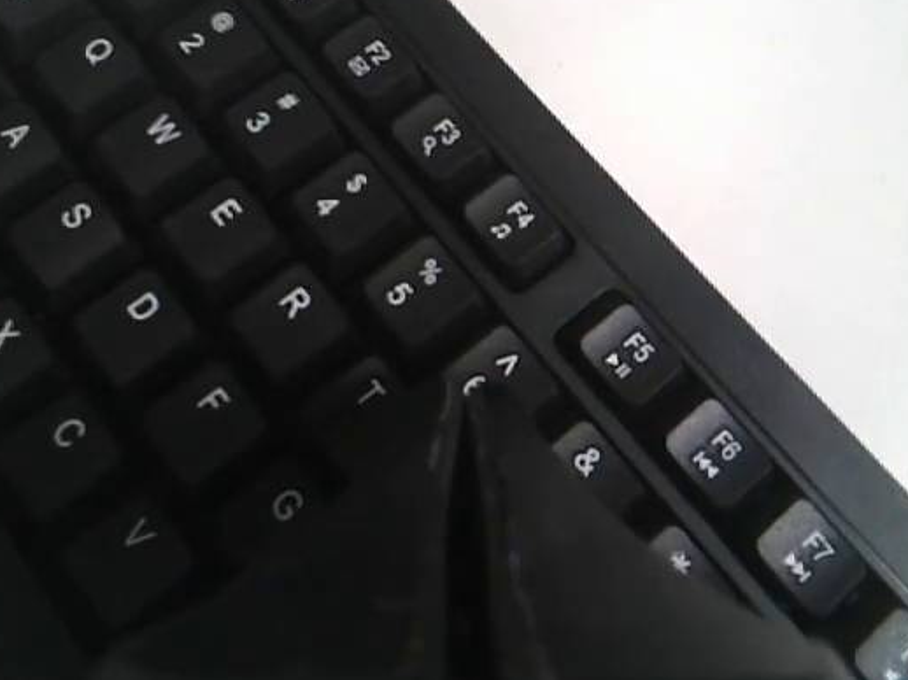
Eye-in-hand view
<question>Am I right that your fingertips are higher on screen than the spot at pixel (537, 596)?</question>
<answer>Yes</answer>
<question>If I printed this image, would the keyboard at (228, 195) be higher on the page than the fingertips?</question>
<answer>Yes</answer>
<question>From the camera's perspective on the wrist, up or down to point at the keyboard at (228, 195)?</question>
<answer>Up</answer>
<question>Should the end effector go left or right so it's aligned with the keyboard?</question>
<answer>Left</answer>
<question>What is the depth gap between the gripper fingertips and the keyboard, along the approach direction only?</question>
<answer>Roughly 3 cm</answer>
